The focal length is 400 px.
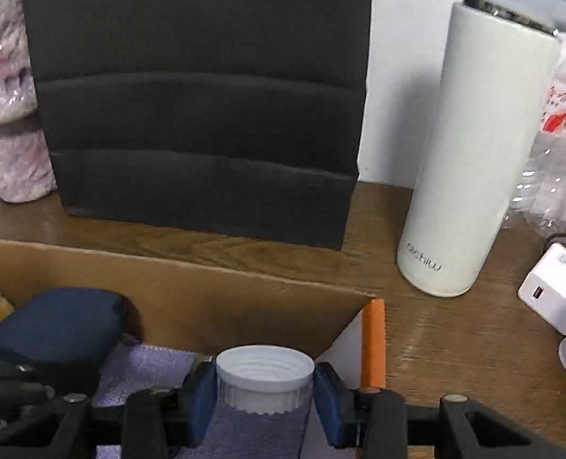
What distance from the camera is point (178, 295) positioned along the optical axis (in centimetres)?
19.1

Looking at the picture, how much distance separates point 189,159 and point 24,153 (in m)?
0.186

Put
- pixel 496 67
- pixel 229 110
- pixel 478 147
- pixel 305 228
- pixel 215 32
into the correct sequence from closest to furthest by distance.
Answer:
pixel 496 67 < pixel 478 147 < pixel 215 32 < pixel 229 110 < pixel 305 228

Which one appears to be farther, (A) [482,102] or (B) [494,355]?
(B) [494,355]

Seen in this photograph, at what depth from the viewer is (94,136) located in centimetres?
28.5

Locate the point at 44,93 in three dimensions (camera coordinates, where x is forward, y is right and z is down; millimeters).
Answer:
(265, -187, -115)

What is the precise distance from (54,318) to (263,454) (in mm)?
123

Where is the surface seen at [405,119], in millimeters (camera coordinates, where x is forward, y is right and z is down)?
(345, 112, -103)

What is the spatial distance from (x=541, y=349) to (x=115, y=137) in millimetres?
352

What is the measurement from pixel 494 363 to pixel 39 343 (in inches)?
10.35

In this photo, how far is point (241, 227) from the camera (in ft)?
1.013

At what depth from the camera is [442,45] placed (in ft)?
0.970

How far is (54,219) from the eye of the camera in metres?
0.331

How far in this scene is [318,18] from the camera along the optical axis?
0.667ft

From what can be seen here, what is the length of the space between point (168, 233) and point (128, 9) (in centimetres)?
17.8

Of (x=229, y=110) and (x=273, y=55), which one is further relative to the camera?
(x=229, y=110)

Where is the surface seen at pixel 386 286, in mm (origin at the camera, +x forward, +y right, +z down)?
(273, 73, 39)

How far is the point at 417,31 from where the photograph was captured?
0.294 meters

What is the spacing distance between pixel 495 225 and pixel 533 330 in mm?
89

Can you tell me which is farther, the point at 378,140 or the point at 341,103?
the point at 378,140

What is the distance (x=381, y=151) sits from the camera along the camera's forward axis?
1.214ft

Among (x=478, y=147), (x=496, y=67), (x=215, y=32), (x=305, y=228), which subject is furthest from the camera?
(x=305, y=228)

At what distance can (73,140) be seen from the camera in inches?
11.40
